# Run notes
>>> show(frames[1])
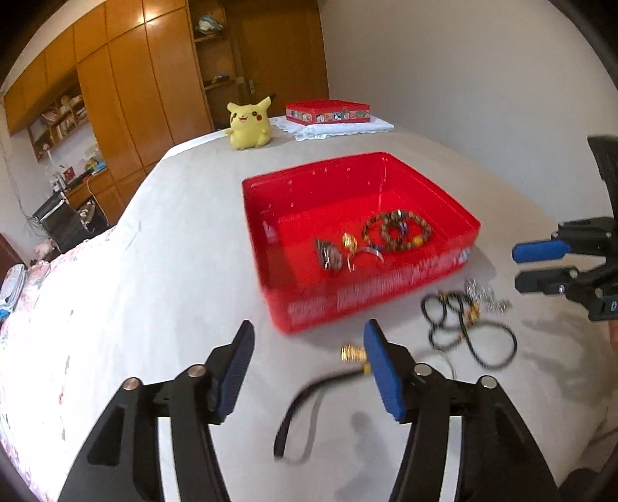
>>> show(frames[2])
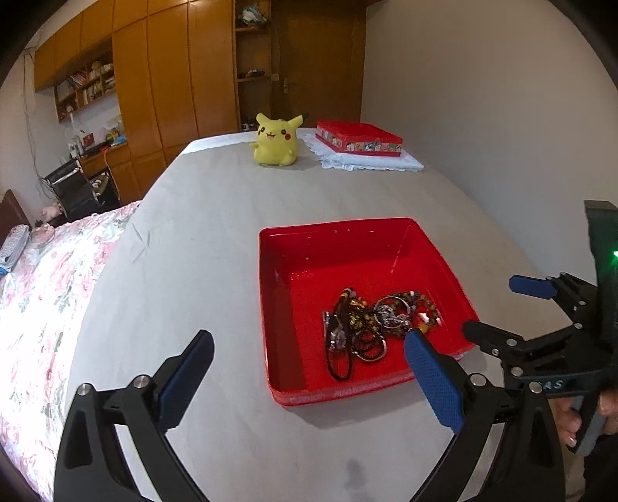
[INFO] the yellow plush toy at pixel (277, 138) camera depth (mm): 568
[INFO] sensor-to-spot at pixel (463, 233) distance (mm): 455
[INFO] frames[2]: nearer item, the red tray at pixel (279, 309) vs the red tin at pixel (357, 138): red tray
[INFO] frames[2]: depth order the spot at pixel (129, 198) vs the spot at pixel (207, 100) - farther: spot at pixel (129, 198)
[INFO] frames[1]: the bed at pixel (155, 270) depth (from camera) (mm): 311
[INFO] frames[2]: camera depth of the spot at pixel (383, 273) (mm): 366
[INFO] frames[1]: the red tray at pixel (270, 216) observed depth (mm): 369
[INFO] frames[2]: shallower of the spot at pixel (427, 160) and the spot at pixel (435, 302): spot at pixel (435, 302)
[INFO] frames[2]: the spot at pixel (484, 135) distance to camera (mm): 865
